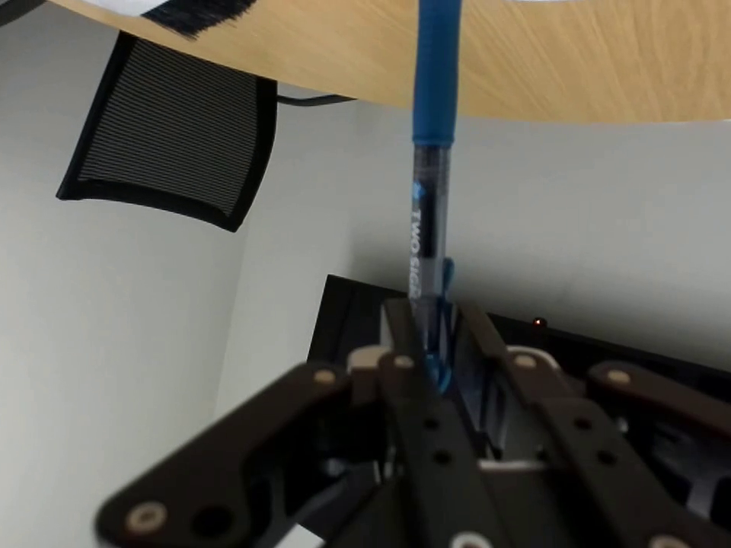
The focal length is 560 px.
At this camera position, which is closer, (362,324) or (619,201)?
(619,201)

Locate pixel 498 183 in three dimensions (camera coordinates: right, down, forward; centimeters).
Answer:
(34.3, -23.7, 148.2)

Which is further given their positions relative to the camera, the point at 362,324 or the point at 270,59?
the point at 362,324

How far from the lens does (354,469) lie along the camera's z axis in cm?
13.0

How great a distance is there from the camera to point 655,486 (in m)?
0.08

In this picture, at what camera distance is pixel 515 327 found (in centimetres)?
135.7

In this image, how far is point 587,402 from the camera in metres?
0.11

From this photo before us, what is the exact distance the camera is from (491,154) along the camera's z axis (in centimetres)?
149.6

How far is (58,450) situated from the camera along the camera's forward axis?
1.57 metres

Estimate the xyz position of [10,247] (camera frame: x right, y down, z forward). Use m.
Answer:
(-0.884, -0.066, 1.337)

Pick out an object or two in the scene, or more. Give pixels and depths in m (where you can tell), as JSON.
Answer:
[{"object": "pen", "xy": [436, 99], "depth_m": 0.142}, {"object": "black mesh chair", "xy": [172, 137]}, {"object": "brush", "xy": [199, 14]}]

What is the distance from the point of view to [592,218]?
1.36 m

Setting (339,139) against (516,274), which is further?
(339,139)

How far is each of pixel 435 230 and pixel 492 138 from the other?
1.43 m

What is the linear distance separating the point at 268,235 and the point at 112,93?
1026mm

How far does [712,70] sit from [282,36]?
0.40 metres

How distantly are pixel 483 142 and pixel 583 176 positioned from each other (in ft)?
0.90

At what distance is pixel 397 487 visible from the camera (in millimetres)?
91
